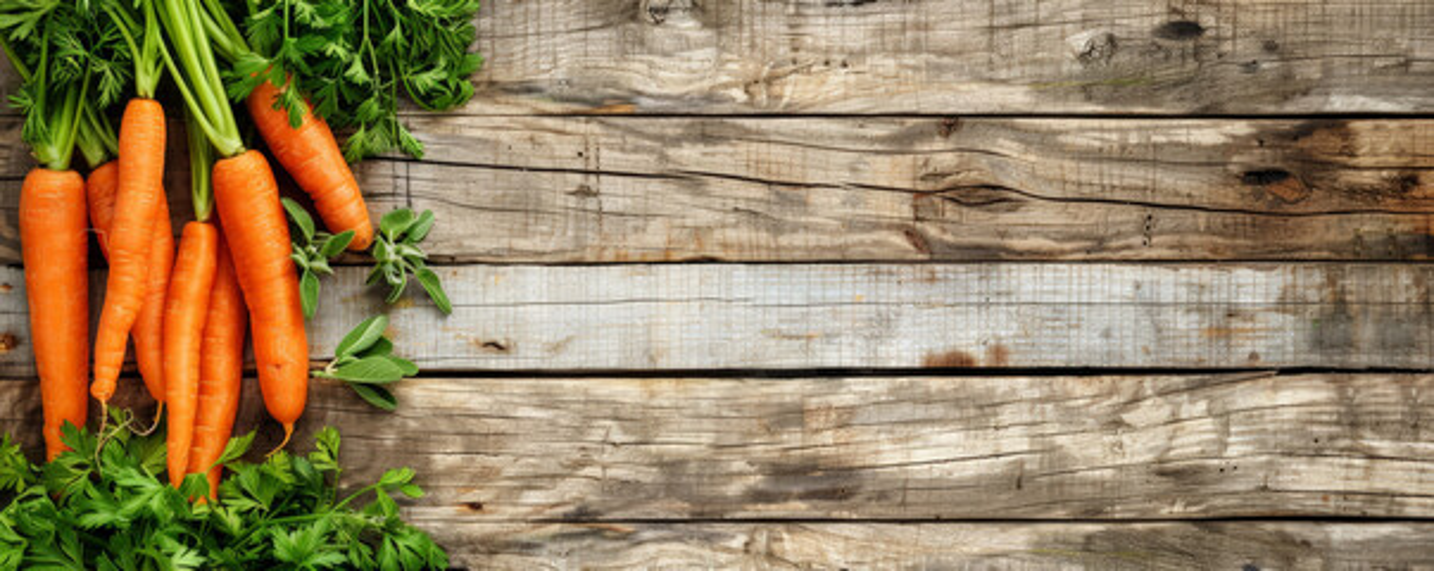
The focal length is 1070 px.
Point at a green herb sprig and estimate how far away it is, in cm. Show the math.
Position in the image: (312, 253)
Edges: (298, 203), (312, 317)
Span in the image = √((312 - 298)² + (317 - 203)²) = 115 px
True span ≈ 6.4 cm
Distance from the camera = focal length · true span / span in the image = 1070 · 6.4 / 115 = 59.5 cm
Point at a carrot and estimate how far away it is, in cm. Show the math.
Position in the image: (129, 236)
Edges: (105, 400), (151, 101)
Span in the image = √((151 - 105)² + (400 - 101)²) = 303 px
True span ≈ 16.2 cm
Distance from the camera = focal length · true span / span in the image = 1070 · 16.2 / 303 = 57.2 cm
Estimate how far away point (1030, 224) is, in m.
0.62
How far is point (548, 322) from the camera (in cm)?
61.8
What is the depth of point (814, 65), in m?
0.61
